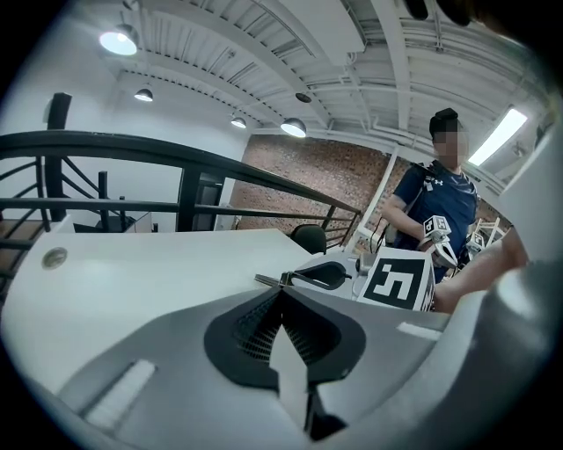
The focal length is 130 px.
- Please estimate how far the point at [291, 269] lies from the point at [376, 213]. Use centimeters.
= 293
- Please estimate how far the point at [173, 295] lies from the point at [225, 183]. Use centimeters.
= 619
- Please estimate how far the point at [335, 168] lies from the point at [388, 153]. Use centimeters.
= 128
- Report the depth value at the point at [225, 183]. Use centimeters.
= 558
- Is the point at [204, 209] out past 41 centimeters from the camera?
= Yes
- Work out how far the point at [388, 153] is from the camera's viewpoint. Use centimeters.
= 226
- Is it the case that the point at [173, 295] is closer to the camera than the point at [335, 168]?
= Yes
